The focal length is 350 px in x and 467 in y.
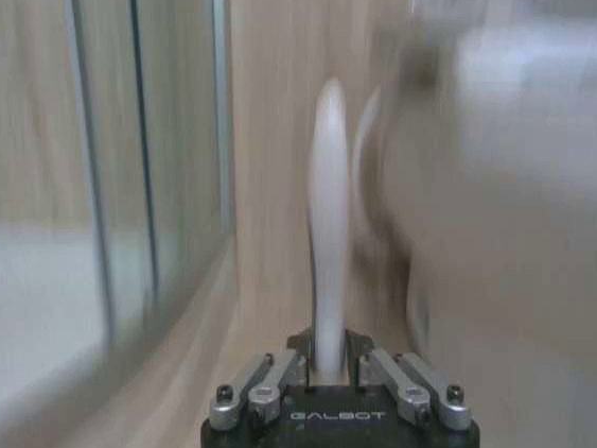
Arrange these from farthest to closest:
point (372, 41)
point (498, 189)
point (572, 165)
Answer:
point (372, 41)
point (498, 189)
point (572, 165)

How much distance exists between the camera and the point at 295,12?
2.638 ft

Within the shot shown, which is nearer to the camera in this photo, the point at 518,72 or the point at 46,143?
the point at 518,72

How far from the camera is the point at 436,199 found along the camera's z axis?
47.6cm

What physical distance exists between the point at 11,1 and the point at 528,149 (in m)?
1.023

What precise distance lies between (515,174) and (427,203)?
0.187m

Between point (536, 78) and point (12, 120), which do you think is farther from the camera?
point (12, 120)

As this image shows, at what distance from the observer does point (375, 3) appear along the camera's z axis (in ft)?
2.566

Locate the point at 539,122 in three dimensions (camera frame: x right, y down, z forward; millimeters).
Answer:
(210, -67, 289)

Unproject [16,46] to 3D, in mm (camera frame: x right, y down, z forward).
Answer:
(-634, -299, 808)

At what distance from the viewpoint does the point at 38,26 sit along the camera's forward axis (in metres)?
0.801

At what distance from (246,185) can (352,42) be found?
359mm

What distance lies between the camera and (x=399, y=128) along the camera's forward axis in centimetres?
58.7

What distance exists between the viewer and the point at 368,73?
798 mm

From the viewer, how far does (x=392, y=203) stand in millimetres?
648

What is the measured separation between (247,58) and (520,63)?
606mm

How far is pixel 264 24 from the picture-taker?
82.0 cm

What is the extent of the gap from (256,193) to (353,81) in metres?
0.312

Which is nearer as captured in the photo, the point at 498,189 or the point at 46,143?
the point at 498,189

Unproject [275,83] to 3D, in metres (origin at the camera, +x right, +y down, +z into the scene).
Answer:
(-0.057, -0.253, 0.835)

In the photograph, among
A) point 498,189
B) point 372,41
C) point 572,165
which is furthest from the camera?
point 372,41

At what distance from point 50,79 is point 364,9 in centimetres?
72.9

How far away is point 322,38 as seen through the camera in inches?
31.76
